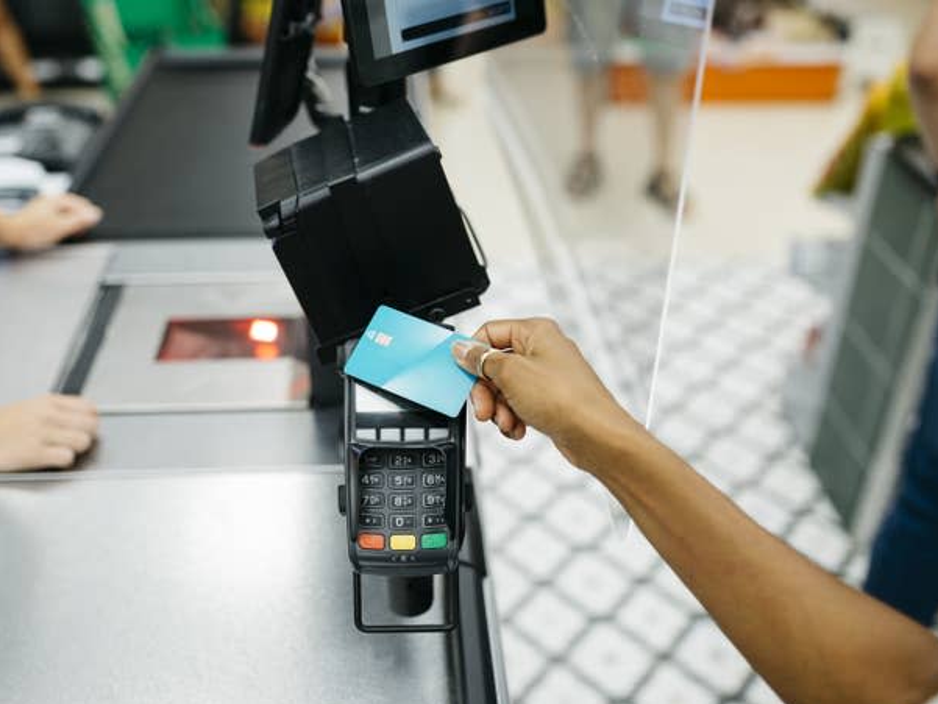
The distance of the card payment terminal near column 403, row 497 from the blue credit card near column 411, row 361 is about 98 mm.
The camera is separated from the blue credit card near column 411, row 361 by 913 mm.
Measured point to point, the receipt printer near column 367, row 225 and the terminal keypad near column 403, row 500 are 205 mm apart.
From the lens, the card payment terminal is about 896 mm away.
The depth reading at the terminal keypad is 896 mm.
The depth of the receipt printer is 936 mm.
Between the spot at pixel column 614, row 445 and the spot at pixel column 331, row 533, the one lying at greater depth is the spot at pixel column 331, row 533.
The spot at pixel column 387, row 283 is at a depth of 965 mm.
